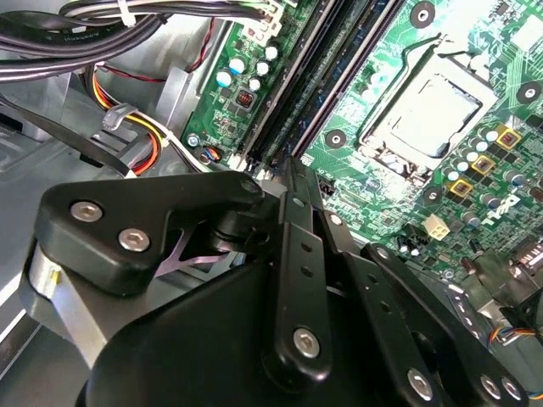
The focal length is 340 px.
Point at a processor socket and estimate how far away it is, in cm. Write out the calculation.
Position in the image: (439, 99)
Opposite edges: (388, 89), (466, 134)
Size in pixels = √((466 - 388)² + (134 - 89)²) = 90 px
True size ≈ 5.2 cm
Depth = focal length · true size / size in pixels = 340 · 5.2 / 90 = 19.6 cm
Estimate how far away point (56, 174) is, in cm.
13.8
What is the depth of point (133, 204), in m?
0.081
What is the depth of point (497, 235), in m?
0.230
